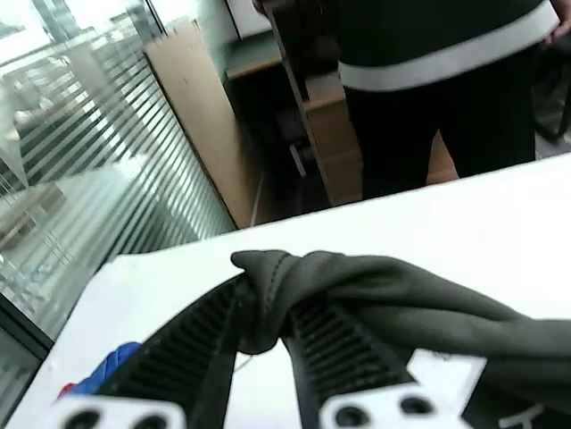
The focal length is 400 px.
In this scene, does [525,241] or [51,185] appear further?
[51,185]

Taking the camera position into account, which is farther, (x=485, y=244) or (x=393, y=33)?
(x=393, y=33)

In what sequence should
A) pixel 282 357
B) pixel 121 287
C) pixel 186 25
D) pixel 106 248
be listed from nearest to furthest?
pixel 282 357 < pixel 121 287 < pixel 106 248 < pixel 186 25

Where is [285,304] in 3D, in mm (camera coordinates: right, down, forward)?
(3, 26, 112)

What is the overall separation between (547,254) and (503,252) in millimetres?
42

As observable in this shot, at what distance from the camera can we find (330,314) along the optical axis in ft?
0.34

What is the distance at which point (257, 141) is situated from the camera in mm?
1883

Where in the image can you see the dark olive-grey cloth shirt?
[401,305]

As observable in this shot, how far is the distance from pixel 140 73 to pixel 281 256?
1.08m

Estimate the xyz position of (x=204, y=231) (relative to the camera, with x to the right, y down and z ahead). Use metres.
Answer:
(-0.220, 0.067, 1.243)

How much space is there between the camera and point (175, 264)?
0.60m

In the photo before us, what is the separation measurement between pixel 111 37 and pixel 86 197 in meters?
0.43

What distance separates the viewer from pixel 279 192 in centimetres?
209.5

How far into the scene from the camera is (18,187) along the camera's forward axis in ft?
2.23

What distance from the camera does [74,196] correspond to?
78.5cm

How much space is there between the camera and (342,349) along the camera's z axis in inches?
3.64

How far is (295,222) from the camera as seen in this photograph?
0.59 meters

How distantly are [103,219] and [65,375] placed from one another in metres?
0.39
